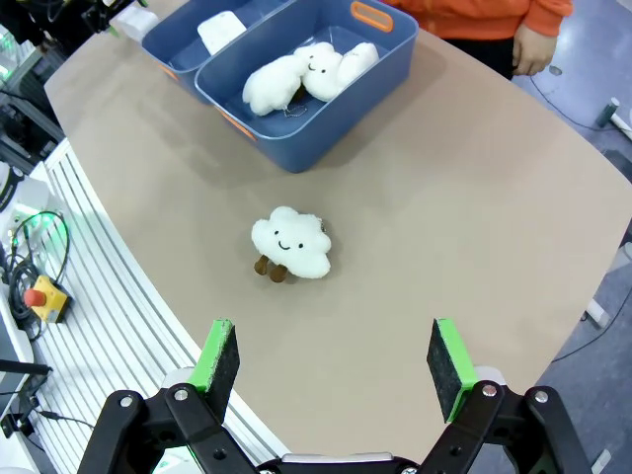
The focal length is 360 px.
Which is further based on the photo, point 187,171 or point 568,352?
point 568,352

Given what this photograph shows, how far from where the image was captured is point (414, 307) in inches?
15.63

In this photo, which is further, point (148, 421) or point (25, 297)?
point (25, 297)

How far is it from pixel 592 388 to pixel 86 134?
178.8cm

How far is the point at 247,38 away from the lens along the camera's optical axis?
45.7 centimetres

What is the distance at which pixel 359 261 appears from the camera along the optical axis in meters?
0.424

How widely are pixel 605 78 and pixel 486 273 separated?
2.087 m

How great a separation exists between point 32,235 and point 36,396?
0.397 m

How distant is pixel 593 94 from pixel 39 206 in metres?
2.449

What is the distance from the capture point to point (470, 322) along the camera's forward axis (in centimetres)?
38.1

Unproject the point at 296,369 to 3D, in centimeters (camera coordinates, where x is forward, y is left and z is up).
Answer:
(39.6, 2.3, -14.6)

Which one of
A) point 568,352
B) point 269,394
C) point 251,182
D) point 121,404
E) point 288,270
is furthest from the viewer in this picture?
point 568,352

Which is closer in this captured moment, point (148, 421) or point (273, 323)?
point (148, 421)

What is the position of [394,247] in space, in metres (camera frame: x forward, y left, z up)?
(0.423, -0.093, -0.004)

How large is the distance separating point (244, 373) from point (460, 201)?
34.1cm

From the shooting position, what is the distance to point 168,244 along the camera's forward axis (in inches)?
18.62

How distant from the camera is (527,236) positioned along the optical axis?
0.399m

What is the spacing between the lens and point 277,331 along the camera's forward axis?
0.414m

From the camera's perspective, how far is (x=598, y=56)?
1.491 metres

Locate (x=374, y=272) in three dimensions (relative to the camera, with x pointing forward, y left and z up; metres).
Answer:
(0.417, -0.068, -0.033)

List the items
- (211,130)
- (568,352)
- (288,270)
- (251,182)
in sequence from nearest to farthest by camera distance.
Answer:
(288,270), (251,182), (211,130), (568,352)

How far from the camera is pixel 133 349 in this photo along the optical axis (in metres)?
0.592

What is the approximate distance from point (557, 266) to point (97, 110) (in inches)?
33.18
